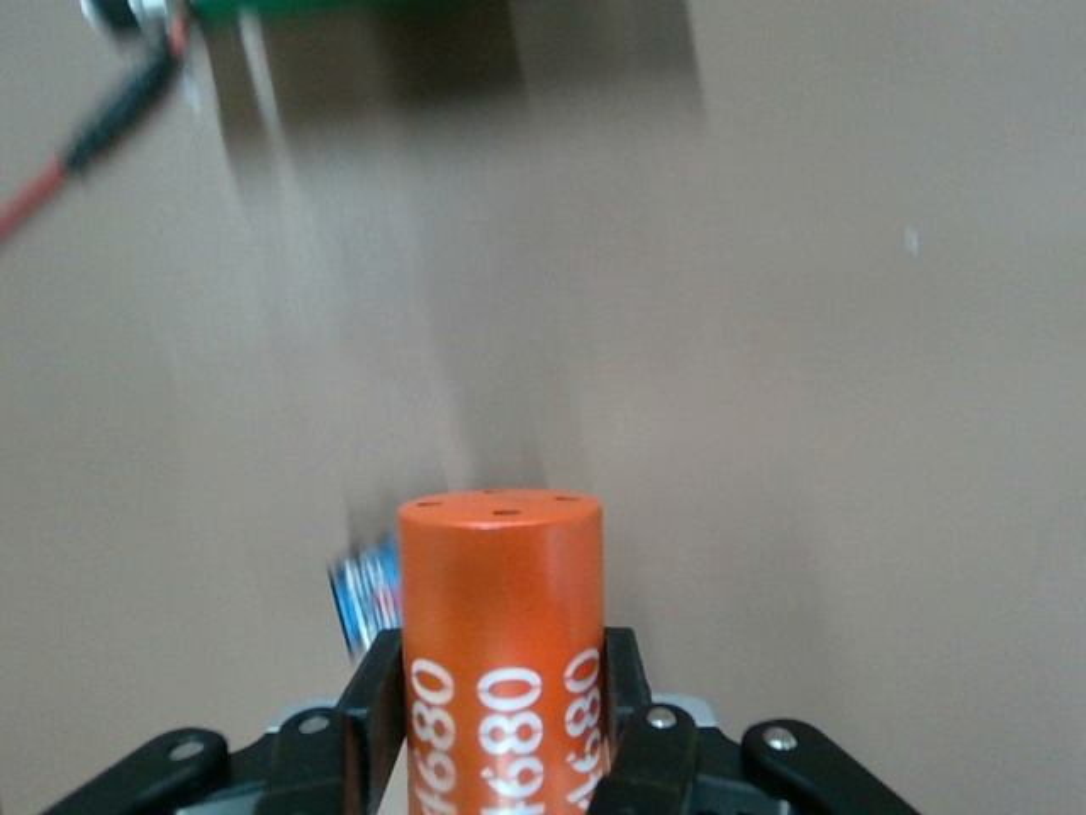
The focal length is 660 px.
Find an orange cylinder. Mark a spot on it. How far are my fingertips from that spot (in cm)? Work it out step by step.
Where the fingertips would meet: pixel (507, 663), depth ≈ 16.4 cm
Orange cylinder: pixel (503, 564), depth ≈ 12.3 cm
Forward = object depth - fingertip depth = 12.3 - 16.4 = -4.1 cm
Right of the fingertips ≈ 0.2 cm
Down from the fingertips ≈ -3.4 cm
Distance = √(forward² + right² + down²) = √((-4.1)² + 0.2² + (-3.4)²) = 5.3 cm
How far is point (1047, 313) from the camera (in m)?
0.284
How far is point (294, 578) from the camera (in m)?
0.255
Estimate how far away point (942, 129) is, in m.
0.279
